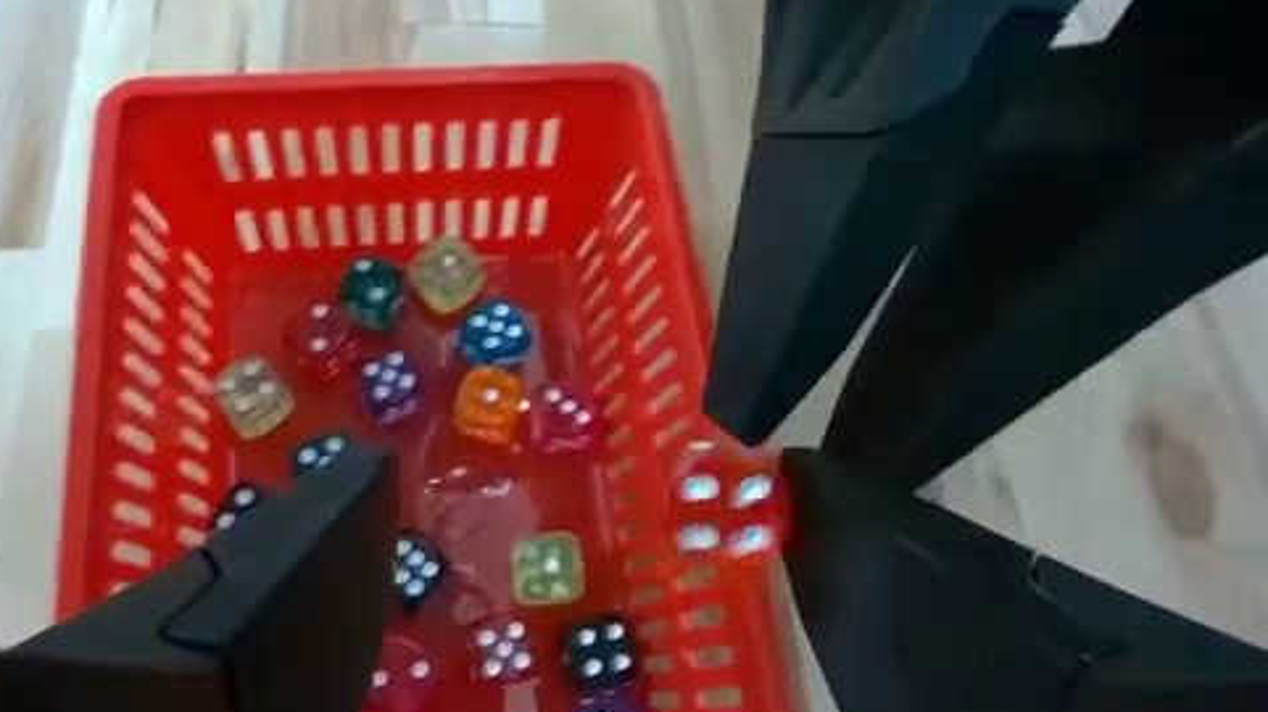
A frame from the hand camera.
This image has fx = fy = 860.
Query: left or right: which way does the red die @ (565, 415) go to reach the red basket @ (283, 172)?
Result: left
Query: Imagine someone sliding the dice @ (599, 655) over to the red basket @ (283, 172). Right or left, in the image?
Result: left
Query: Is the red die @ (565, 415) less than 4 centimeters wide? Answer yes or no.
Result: yes
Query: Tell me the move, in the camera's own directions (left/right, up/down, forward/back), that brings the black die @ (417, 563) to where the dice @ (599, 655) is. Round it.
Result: 4 centimeters to the right, then 2 centimeters down, then 1 centimeter back
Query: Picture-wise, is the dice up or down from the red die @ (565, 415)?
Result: down
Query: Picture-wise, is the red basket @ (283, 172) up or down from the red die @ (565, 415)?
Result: up
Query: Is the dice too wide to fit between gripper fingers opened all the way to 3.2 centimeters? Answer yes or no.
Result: no
